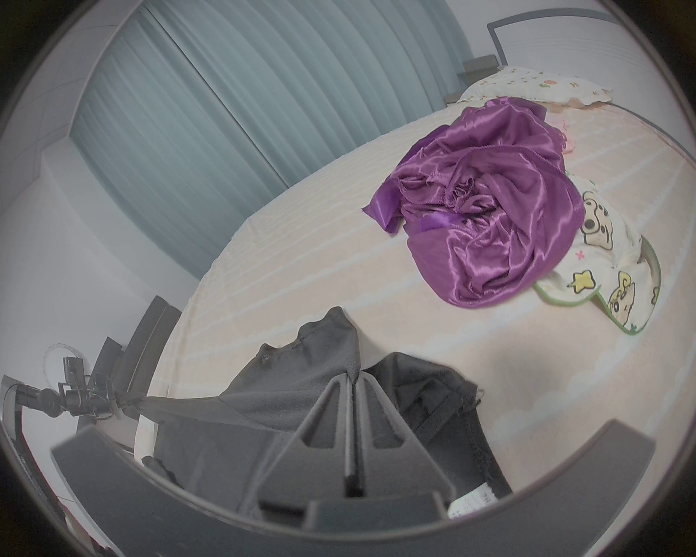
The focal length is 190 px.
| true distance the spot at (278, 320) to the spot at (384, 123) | 141 centimeters |
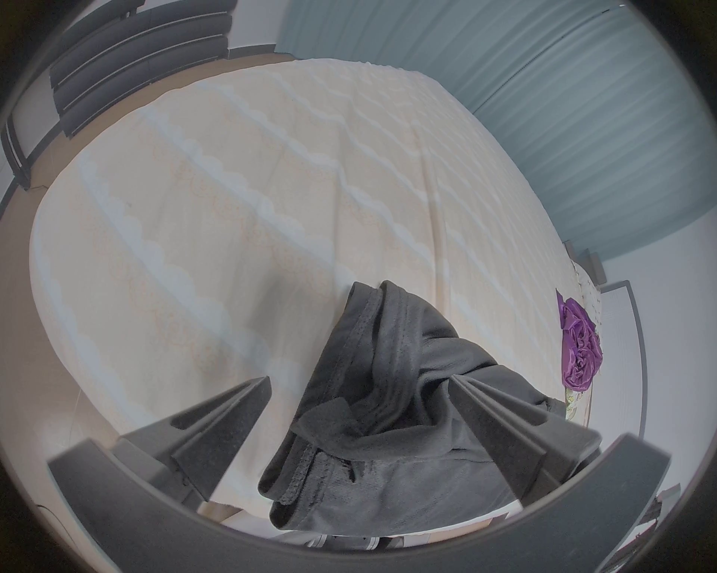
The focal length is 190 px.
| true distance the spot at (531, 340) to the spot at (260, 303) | 41 centimeters |
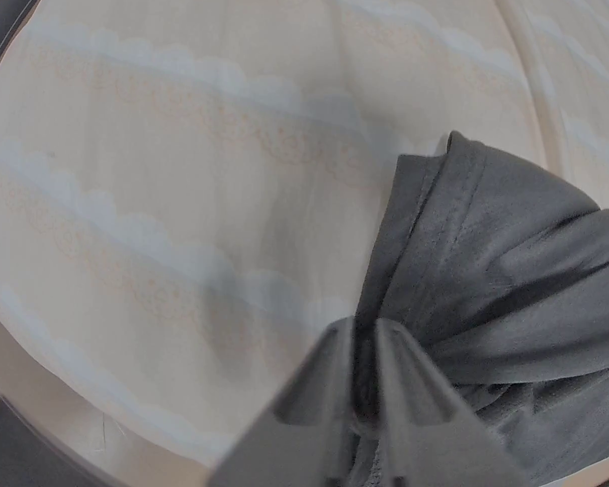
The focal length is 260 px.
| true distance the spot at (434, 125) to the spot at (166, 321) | 14 centimeters |
